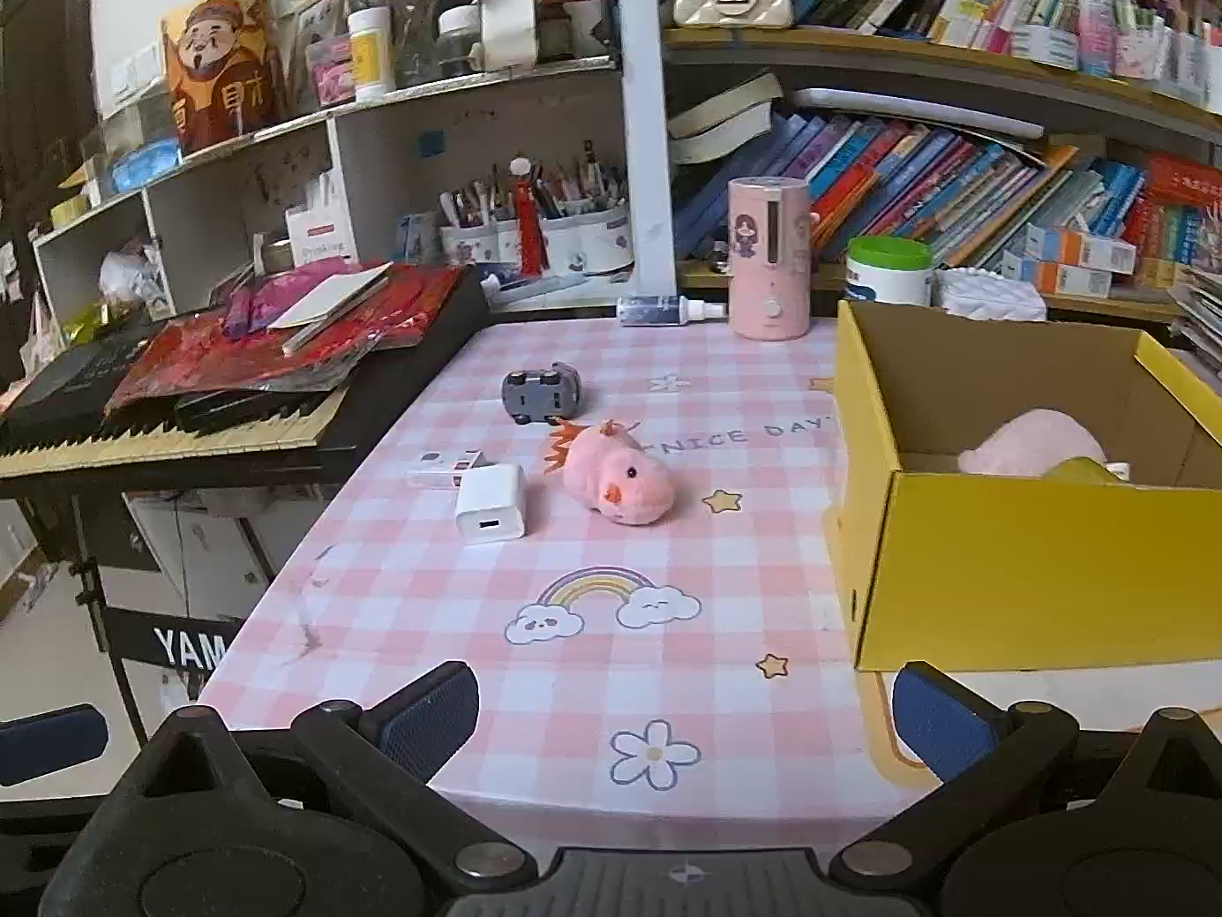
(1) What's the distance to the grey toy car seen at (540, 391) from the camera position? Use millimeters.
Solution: 517
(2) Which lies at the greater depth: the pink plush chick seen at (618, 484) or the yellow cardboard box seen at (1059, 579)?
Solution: pink plush chick
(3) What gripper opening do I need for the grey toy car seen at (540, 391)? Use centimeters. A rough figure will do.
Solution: 4
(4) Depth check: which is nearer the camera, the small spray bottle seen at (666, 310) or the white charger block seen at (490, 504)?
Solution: white charger block
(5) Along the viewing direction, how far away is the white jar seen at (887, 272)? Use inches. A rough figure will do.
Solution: 23
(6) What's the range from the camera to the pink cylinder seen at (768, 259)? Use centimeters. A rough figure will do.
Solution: 60
